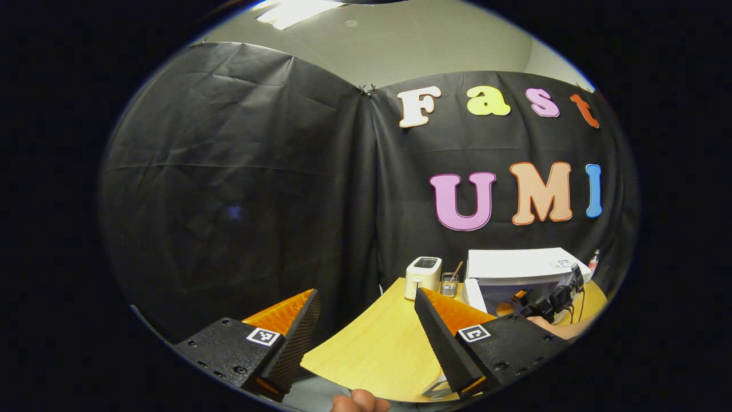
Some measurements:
At what distance from the camera does the point at (500, 155) appear? A rough figure will do. 65 cm
How much more remote from the camera is the point at (321, 200) than the point at (209, 207)? A rough figure will do. 35 cm
From where this photo was taken, how far away is the point at (509, 130)? A rough figure will do. 60 cm
